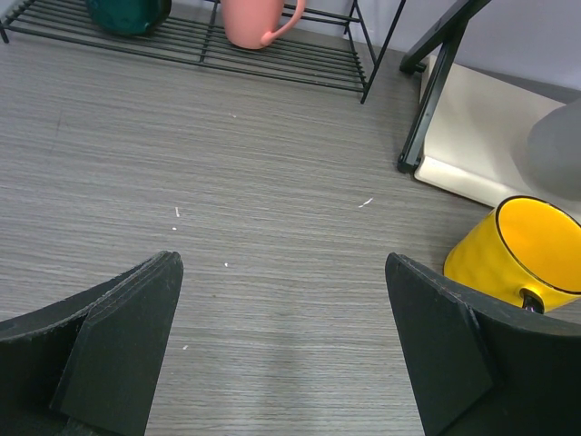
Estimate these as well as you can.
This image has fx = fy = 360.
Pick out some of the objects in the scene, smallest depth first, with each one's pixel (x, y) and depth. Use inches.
1. yellow mug: [527, 248], 12.5 in
2. black metal stand: [448, 31], 14.9 in
3. gray cylindrical object: [554, 143], 15.5 in
4. pink mug: [248, 24], 17.1 in
5. black wire rack: [182, 41], 18.0 in

